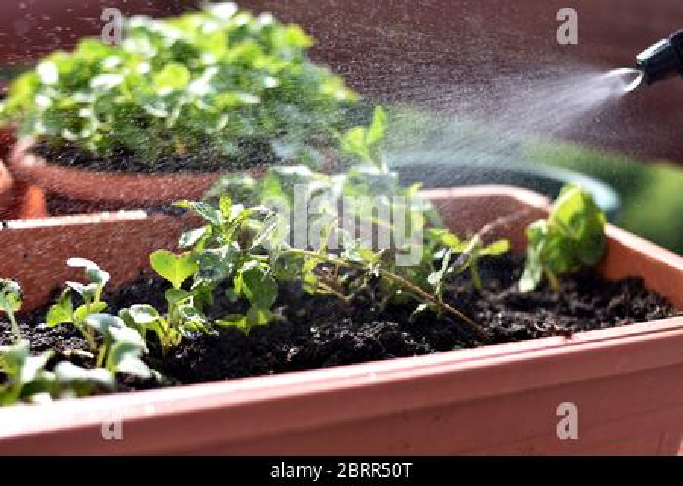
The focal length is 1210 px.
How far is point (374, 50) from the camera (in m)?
0.80
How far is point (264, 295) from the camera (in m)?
0.63
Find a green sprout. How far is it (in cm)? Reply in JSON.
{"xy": [563, 239], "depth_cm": 78.0}
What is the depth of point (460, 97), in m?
0.79
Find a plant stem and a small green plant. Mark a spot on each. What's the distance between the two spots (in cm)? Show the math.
Plant stem: pixel (402, 284), depth: about 67.2 cm
Small green plant: pixel (328, 245), depth: about 72.5 cm
Difference across the image: about 4.7 cm
Depth difference = 72.5 - 67.2 = 5.3 cm
Straight-line distance = sqrt(difference across the image^2 + depth difference^2) = sqrt(4.7^2 + 5.3^2) = 7.1 cm
